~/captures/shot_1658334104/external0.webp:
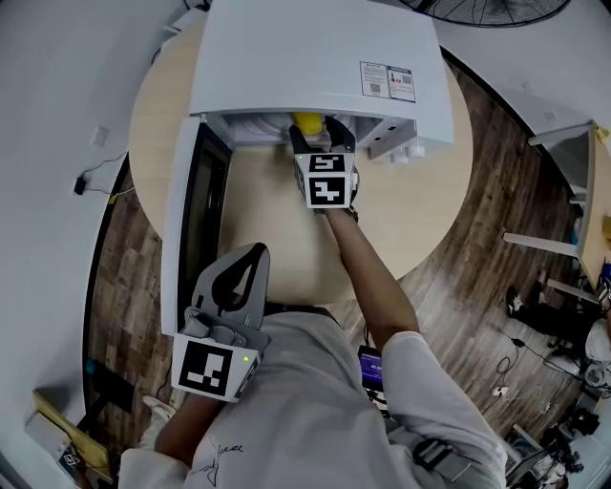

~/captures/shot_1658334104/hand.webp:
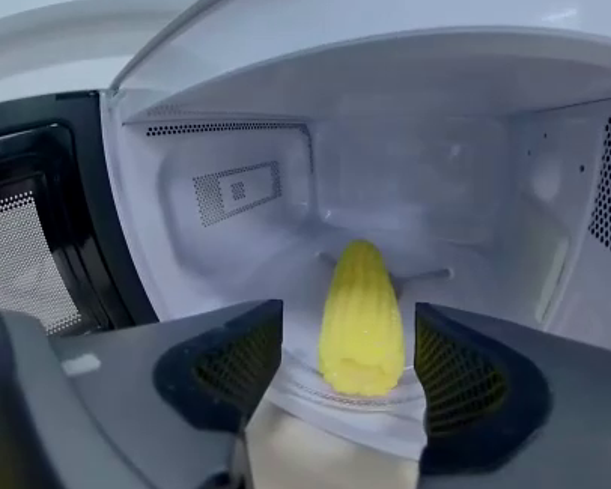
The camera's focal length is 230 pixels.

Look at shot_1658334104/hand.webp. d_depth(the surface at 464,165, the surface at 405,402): 0.106 m
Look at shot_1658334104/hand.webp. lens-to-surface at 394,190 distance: 0.309 m
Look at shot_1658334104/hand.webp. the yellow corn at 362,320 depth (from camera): 0.125 m
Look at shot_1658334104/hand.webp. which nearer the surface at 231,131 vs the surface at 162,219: The surface at 162,219
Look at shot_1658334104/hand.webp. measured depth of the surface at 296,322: 0.198 m
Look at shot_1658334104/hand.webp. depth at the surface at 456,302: 0.182 m
